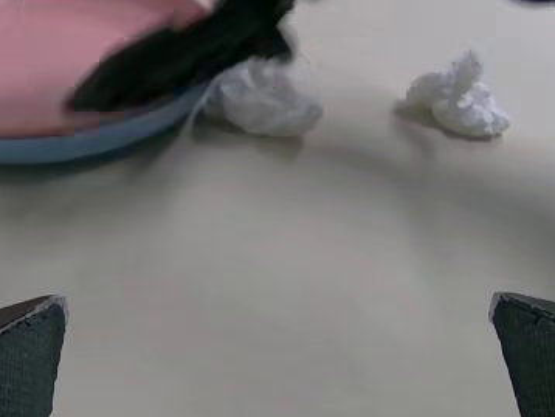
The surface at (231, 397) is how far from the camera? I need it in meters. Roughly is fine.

0.19 m.

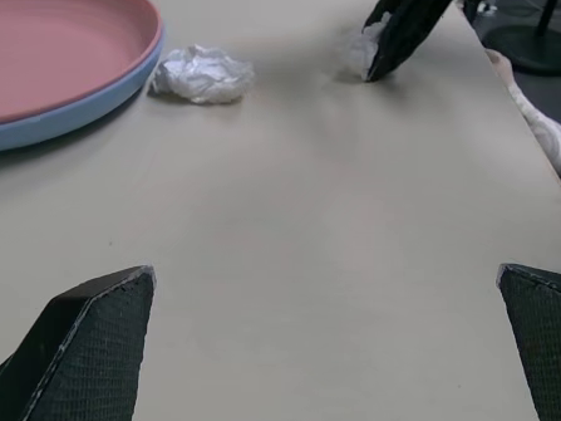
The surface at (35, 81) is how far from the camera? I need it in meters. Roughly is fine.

0.30 m.

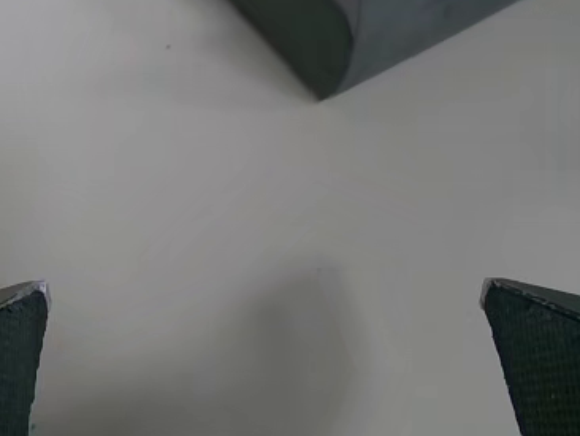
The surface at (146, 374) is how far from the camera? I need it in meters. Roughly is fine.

0.11 m.

